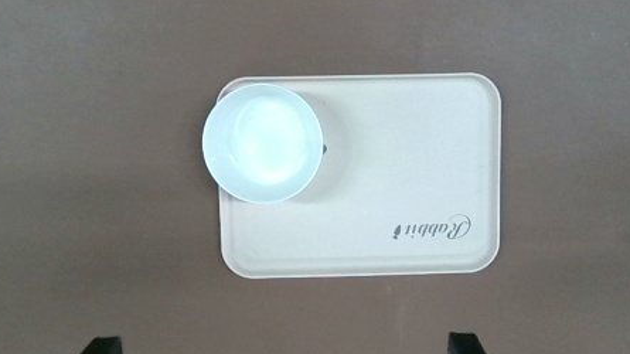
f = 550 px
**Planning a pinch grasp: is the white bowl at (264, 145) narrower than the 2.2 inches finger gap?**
No.

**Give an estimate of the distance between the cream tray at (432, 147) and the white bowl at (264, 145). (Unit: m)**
~0.183 metres.

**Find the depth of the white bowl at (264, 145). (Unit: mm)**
~580 millimetres.

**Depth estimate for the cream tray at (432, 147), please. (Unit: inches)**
~23.6 inches.

